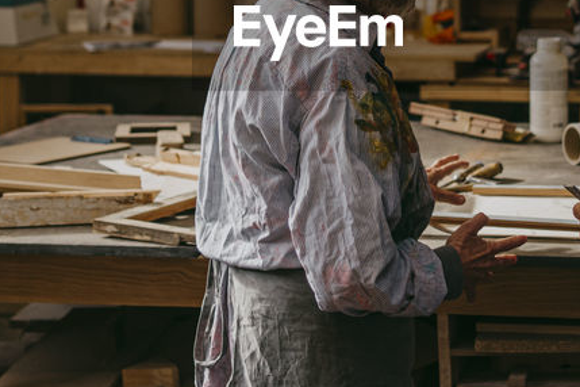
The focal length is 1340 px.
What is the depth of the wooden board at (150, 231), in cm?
256.4
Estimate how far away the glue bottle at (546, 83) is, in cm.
343.9
